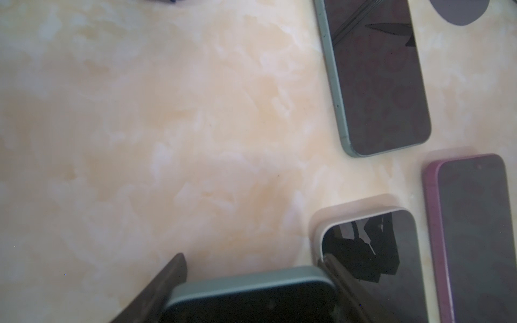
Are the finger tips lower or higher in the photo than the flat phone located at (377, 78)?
lower
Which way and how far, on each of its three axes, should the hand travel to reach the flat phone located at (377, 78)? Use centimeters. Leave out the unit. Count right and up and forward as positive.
8.2, 8.0, 6.2
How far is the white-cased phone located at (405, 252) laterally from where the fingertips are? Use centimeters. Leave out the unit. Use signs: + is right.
9.6
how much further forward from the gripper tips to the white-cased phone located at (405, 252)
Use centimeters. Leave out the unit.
1.4
